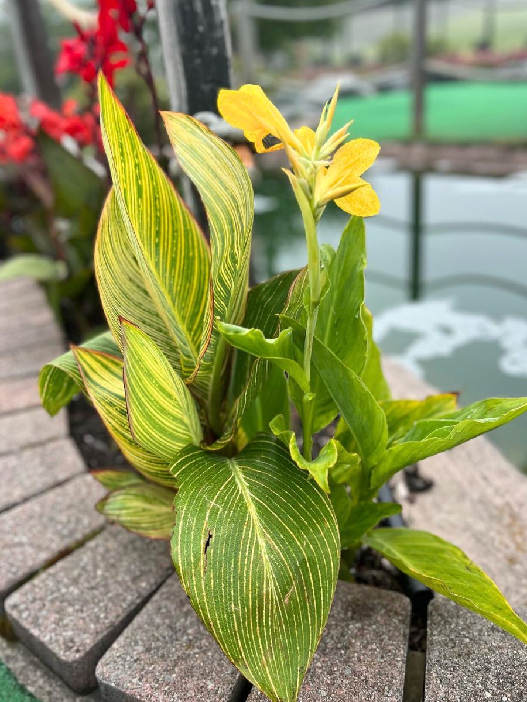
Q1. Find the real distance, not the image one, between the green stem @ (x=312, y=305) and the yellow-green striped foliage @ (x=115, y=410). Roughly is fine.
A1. 11 inches

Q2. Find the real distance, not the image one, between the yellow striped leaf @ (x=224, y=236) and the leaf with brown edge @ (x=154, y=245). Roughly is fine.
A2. 3 inches

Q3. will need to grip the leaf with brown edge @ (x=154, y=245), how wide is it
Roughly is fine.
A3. 4 inches

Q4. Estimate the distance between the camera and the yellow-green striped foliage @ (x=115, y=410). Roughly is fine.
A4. 36 inches

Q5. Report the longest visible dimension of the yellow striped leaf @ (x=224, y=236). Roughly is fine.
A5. 13 inches

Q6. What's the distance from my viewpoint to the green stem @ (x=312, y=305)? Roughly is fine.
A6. 31 inches

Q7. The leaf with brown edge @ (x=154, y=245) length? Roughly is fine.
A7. 14 inches

